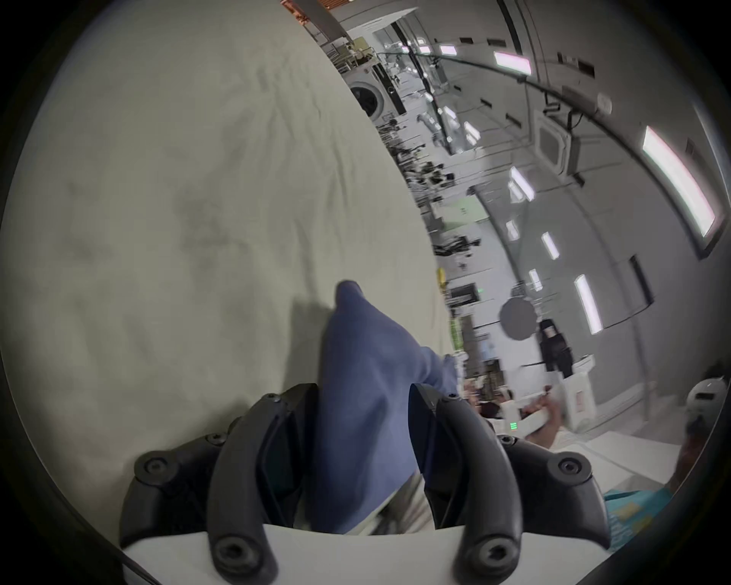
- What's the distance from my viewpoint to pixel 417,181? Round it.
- 4.8 meters
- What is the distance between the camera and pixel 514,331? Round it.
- 3.4 meters
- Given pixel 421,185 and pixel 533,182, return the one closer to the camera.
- pixel 421,185
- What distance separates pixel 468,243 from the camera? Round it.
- 4.4 meters
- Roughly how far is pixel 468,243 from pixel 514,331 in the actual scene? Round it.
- 2.2 meters
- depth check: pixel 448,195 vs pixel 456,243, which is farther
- pixel 448,195
